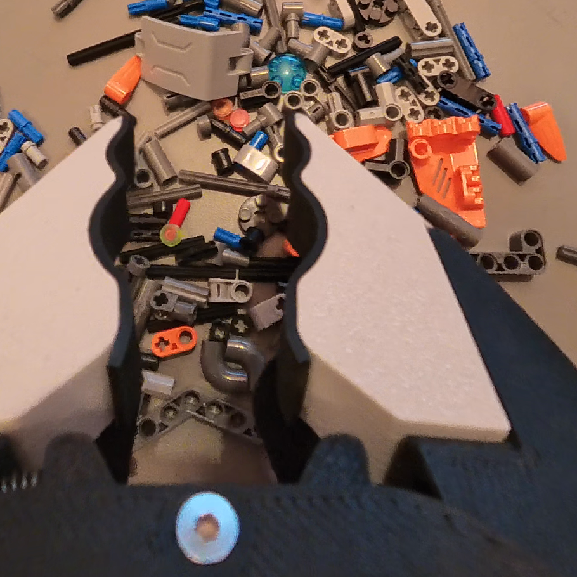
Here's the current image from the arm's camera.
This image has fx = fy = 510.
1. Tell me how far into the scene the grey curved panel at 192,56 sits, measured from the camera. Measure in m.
Roughly 0.163 metres from the viewpoint.
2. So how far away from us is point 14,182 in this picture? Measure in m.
Estimated at 0.172 metres.
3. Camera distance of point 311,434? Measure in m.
About 0.177 metres.
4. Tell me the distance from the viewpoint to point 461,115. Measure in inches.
Point 461,115 sits about 7.5 inches away.
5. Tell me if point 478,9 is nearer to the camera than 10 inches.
yes
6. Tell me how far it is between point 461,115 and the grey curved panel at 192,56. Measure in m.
~0.102 metres
